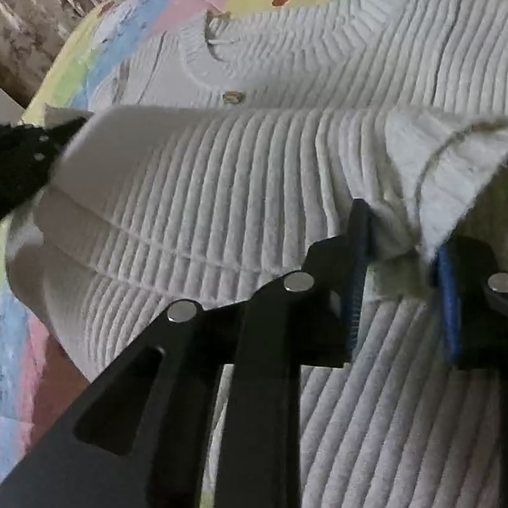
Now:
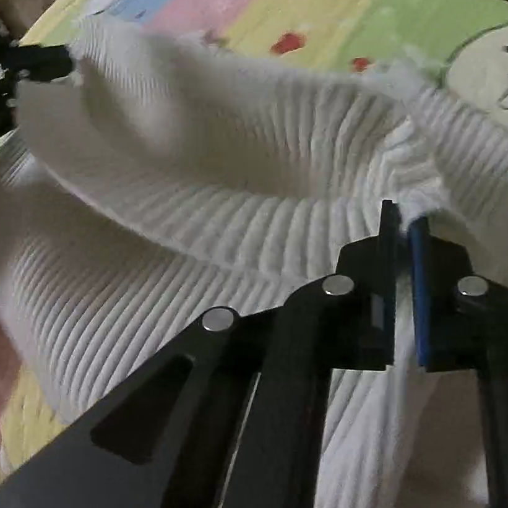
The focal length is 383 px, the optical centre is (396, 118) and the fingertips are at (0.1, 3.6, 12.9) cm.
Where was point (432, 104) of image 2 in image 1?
out of view
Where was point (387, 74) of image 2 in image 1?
out of view
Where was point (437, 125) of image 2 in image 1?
[443, 10]
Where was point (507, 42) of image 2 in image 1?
out of view
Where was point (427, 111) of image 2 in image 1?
[432, 0]
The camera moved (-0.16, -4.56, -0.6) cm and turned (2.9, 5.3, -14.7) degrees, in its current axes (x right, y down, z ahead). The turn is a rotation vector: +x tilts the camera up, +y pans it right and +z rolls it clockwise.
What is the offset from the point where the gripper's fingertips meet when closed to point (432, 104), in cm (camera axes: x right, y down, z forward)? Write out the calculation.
Same point in image 1: out of view, so can't triangulate
Depth ≈ 21.5 cm
Right of the camera = (x - centre x) × depth / focal length = (432 - 396) × 21.5 / 383 = 2.0 cm
Down from the camera = (y - centre y) × depth / focal length = (104 - 118) × 21.5 / 383 = -0.8 cm
Offset = (right, down, depth) - fingertips = (2.0, -0.8, 21.5) - (0.1, 3.6, 12.9) = (1.9, -4.4, 8.6) cm
Between the fingers? no
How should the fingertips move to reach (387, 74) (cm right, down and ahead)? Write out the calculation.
Same point in image 1: out of view, so can't triangulate
Depth ≈ 23.1 cm
Right of the camera = (x - centre x) × depth / focal length = (387 - 396) × 23.1 / 383 = -0.5 cm
Down from the camera = (y - centre y) × depth / focal length = (74 - 118) × 23.1 / 383 = -2.7 cm
Offset = (right, down, depth) - fingertips = (-0.5, -2.7, 23.1) - (0.1, 3.6, 12.9) = (-0.6, -6.3, 10.2) cm
Between the fingers? no
